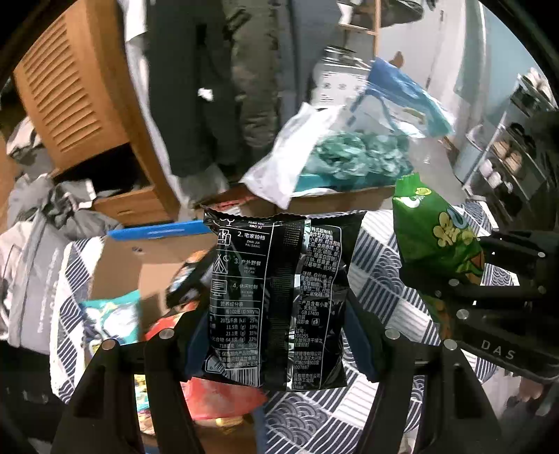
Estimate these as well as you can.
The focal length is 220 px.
Determine whether the black packet at pixel (276, 300) is positioned farther from the camera than point (195, 126). True or false? -> False.
Does point (359, 60) appear closer to the camera than point (145, 304) in this picture? True or false? -> False.
How far does point (263, 120) sit from the black packet at pixel (276, 300) in m? Digits only. -> 0.426
Point (149, 314) and point (263, 120): which one is nearer to the camera? -> point (149, 314)
